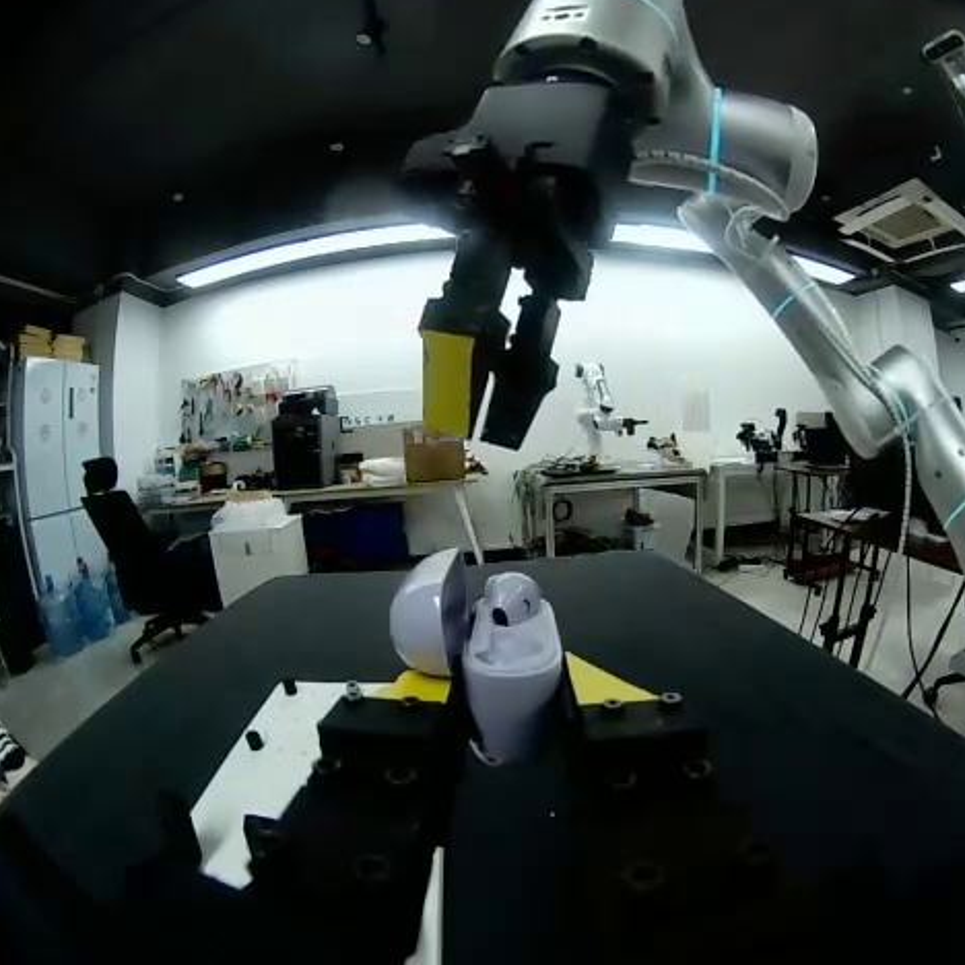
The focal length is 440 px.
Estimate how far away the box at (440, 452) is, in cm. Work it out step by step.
Physical size: about 32.9 cm
Edge pixels: (404, 455), (462, 451)
Apparent size = sqrt((462 - 404)^2 + (455 - 451)^2) = 58 px
Distance from the camera = focal length * physical size / apparent size = 440 * 32.9 / 58 = 249.6 cm
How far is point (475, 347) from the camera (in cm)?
14.3
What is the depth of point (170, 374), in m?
2.822
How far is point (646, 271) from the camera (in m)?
3.078
